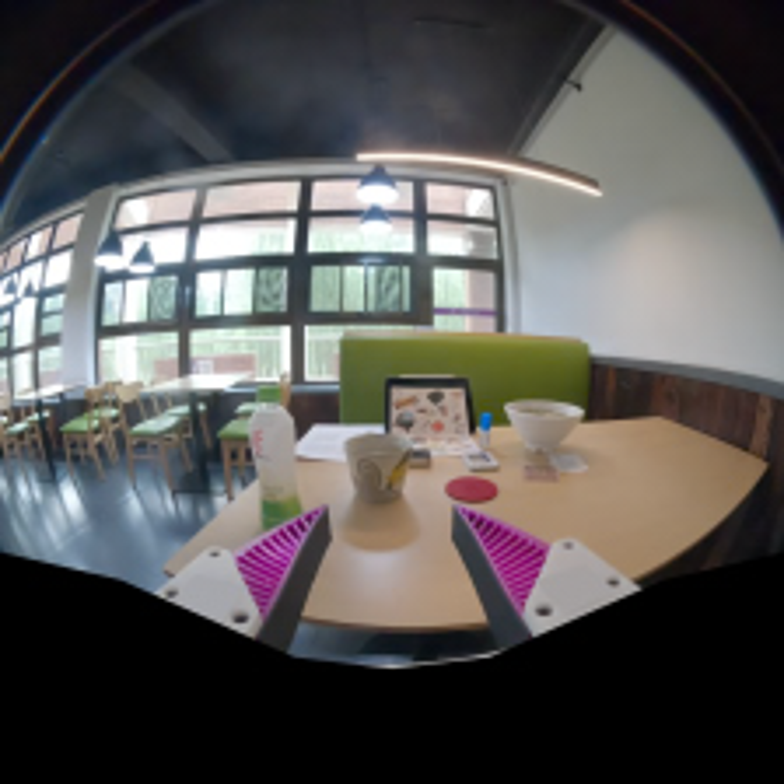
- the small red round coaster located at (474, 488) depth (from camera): 49.3 centimeters
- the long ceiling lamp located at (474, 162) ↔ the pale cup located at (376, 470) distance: 132.6 centimeters
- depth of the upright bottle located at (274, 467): 34.4 centimeters
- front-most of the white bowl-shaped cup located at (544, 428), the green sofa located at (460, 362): the white bowl-shaped cup
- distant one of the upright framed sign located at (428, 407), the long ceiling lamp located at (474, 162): the long ceiling lamp
